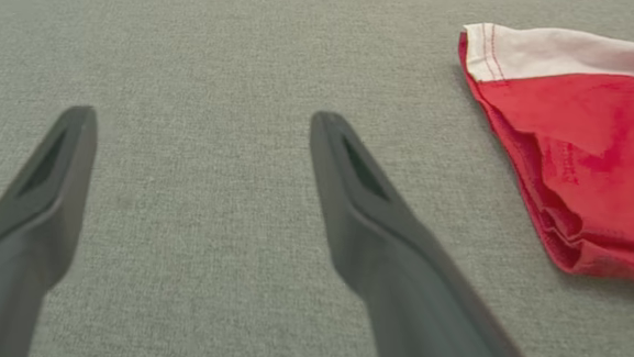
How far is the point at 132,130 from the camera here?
0.286 metres

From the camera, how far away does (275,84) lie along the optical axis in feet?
1.074

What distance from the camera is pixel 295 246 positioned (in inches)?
9.75

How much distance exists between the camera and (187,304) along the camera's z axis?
0.732ft

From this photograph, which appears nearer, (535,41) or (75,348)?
(75,348)

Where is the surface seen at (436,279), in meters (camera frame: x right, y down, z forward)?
(0.015, 0.013, 0.080)

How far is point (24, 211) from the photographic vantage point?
74 mm

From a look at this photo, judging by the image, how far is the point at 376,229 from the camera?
0.087 meters

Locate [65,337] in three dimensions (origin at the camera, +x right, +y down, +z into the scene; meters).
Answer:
(-0.098, 0.064, 0.206)

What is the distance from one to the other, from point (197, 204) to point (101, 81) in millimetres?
122

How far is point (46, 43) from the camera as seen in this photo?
351 mm

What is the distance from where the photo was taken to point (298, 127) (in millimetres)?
301

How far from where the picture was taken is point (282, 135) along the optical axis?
29.5 centimetres

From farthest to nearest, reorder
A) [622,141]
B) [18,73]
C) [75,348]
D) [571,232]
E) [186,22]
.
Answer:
1. [186,22]
2. [18,73]
3. [622,141]
4. [571,232]
5. [75,348]

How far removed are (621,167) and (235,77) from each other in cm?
19.8

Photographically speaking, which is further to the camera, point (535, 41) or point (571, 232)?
point (535, 41)

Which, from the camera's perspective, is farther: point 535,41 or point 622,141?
point 535,41

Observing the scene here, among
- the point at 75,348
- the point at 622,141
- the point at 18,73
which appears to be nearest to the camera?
the point at 75,348

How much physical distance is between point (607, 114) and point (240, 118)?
0.607 feet

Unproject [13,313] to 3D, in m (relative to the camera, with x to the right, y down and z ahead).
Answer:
(-0.040, 0.019, 0.068)

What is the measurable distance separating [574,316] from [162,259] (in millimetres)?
165

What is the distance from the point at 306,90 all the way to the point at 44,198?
256mm

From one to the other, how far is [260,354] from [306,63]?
0.192 metres
